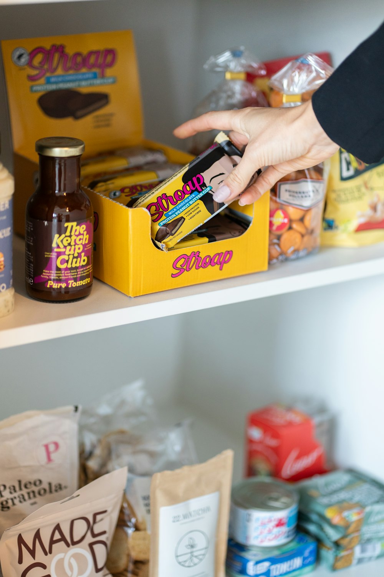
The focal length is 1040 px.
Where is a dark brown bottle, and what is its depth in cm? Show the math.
Location: (58, 225)
Edges: (58, 302), (60, 137)
Span in pixels = √((60 - 58)² + (302 - 137)²) = 165 px
Actual span ≈ 15.7 cm
Depth = focal length × actual span / span in pixels = 1040 × 15.7 / 165 = 99.0 cm
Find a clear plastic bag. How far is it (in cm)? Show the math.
Location: (298, 183)
Edges: (295, 258), (302, 57)
Span in pixels = √((302 - 295)² + (258 - 57)²) = 201 px
Actual span ≈ 22.3 cm
Depth = focal length × actual span / span in pixels = 1040 × 22.3 / 201 = 115.4 cm
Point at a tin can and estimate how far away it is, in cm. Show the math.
Location: (263, 512)
Edges: (234, 539), (290, 487)
Span in pixels = √((290 - 234)² + (539 - 487)²) = 76 px
Actual span ≈ 9.1 cm
Depth = focal length × actual span / span in pixels = 1040 × 9.1 / 76 = 124.5 cm
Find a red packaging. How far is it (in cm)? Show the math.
Location: (287, 443)
Edges: (245, 443), (331, 442)
Span in pixels = √((331 - 245)² + (443 - 442)²) = 86 px
Actual span ≈ 11.2 cm
Depth = focal length × actual span / span in pixels = 1040 × 11.2 / 86 = 135.4 cm
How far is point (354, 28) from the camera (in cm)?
122.9
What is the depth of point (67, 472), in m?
1.181
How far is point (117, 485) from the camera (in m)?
1.112
